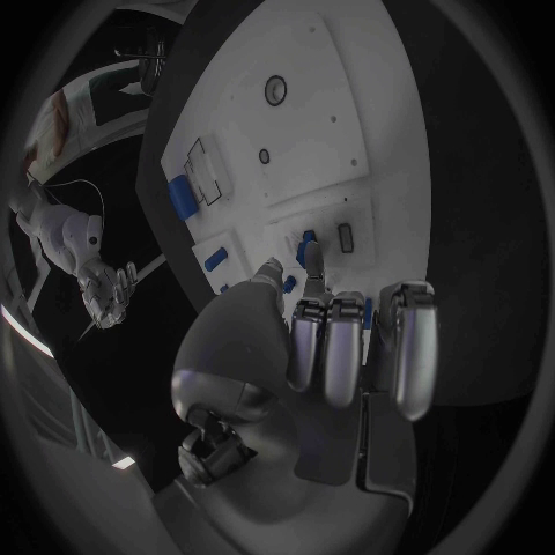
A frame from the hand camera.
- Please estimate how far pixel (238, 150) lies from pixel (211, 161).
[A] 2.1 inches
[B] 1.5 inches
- [B] 1.5 inches
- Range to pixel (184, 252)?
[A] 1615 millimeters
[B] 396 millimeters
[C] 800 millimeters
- [B] 396 millimeters
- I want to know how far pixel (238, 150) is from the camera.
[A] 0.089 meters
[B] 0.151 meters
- [B] 0.151 meters
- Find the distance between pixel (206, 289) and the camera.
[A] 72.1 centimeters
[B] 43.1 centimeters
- [B] 43.1 centimeters
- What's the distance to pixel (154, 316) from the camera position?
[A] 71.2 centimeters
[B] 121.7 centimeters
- [B] 121.7 centimeters
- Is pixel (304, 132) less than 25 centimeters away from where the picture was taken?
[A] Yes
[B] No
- [A] Yes
